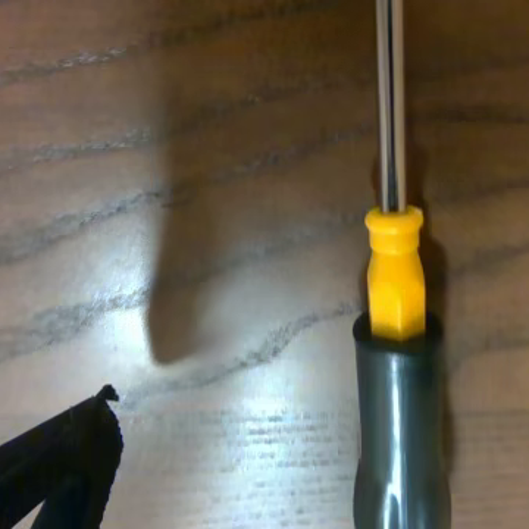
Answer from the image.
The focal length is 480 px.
In 3D, how far are the fingertips from the screwdriver? Don't use digits.
Answer:
Two centimetres
